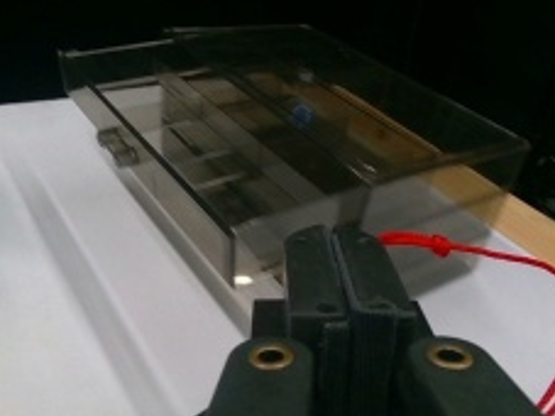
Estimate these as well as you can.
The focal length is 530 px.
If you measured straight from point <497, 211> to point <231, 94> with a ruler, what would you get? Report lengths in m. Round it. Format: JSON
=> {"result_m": 0.19}
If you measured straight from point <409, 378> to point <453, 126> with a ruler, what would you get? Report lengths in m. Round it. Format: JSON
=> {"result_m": 0.31}
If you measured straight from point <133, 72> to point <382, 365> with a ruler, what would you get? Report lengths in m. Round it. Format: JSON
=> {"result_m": 0.35}
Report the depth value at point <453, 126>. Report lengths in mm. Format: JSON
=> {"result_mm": 348}
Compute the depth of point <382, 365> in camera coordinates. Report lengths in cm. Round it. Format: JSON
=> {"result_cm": 8}
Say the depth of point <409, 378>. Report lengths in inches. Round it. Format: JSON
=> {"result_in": 3}
